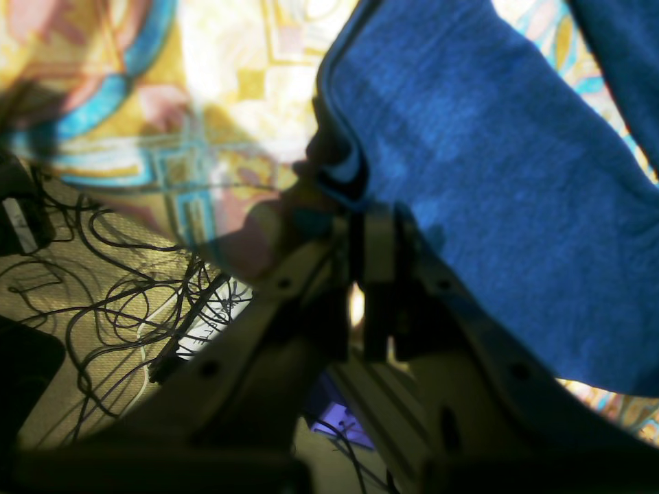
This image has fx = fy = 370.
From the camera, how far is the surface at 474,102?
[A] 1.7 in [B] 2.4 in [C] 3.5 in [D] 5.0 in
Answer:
D
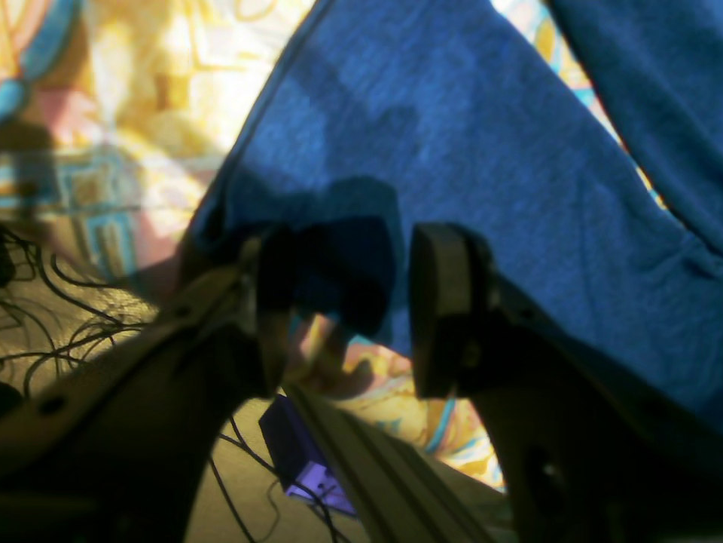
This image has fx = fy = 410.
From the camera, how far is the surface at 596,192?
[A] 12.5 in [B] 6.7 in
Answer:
B
